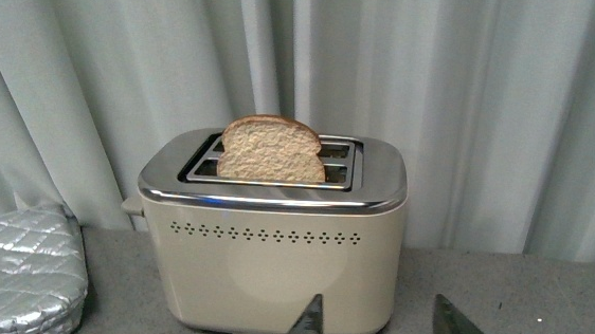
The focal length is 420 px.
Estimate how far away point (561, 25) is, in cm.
44.3
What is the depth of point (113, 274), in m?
0.54
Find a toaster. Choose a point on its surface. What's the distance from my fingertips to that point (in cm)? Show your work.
Where the fingertips would meet: at (368, 305), depth ≈ 10.0 cm
Toaster: at (277, 254), depth ≈ 38.2 cm
Forward = object depth - fingertip depth = 38.2 - 10.0 = 28.2 cm
Right of the fingertips ≈ -6.0 cm
Down from the fingertips ≈ 1.6 cm
Distance = sqrt(forward^2 + right^2 + down^2) = sqrt(28.2^2 + (-6.0)^2 + 1.6^2) = 28.9 cm
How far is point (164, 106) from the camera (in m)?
0.52
